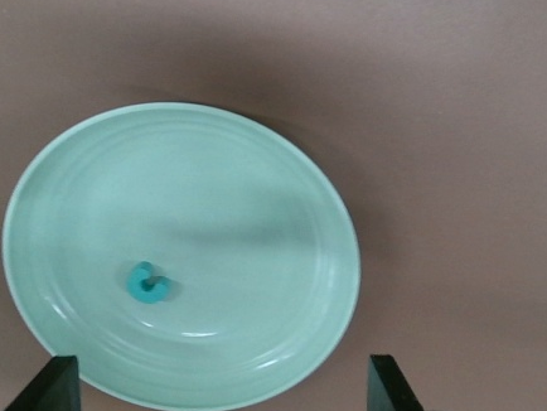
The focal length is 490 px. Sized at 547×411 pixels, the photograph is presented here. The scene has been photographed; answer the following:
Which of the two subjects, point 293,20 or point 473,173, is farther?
point 473,173

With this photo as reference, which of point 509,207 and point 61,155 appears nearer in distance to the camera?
point 61,155

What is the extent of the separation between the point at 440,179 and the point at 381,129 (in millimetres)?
46

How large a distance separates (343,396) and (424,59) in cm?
22.4

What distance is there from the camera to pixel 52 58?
0.247 meters

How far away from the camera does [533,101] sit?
0.258 meters

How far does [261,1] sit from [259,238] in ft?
0.424

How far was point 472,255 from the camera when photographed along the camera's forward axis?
0.295 meters

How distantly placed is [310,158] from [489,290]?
14.0cm

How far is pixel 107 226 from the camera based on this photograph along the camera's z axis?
0.282m

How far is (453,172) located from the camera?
0.274m

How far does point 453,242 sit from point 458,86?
3.62 inches

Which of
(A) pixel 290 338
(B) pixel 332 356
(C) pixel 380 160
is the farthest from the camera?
(B) pixel 332 356

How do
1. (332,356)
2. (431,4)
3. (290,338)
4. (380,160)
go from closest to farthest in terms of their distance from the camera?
(431,4)
(380,160)
(290,338)
(332,356)

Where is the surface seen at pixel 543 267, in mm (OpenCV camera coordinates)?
(161, 37, 298)

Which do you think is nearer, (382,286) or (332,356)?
(382,286)

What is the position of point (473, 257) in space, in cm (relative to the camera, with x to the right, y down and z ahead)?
(11.8, 3.1, 29.5)

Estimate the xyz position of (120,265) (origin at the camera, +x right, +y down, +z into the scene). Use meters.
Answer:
(-0.092, 0.036, 0.292)

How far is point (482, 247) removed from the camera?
0.959 ft

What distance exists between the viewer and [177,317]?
1.006 ft

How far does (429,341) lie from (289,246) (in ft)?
0.377

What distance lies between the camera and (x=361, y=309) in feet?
1.017

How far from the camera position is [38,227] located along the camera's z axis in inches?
10.63
